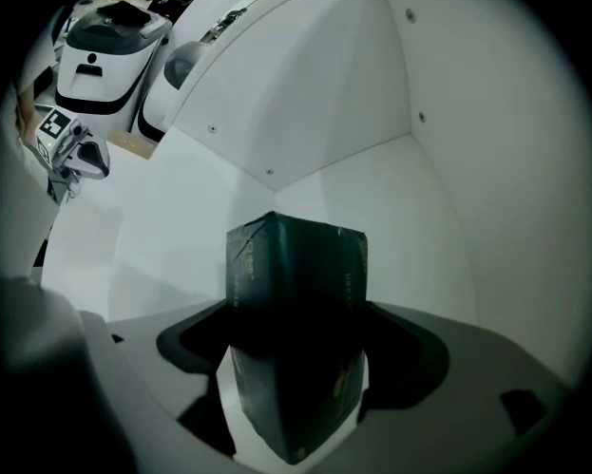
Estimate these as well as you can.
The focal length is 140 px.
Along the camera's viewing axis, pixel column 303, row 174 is 27.3 cm out.
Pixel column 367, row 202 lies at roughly 19.6 cm from the camera.
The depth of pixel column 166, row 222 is 13.4 cm.
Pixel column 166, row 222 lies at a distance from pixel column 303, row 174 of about 24.2 cm.
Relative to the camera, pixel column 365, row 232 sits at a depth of 18.9 cm.
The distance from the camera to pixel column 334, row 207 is 22.7 cm.
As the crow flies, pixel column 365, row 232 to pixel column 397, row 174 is 10.2 cm.
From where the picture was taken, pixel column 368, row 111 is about 15.0 cm away.
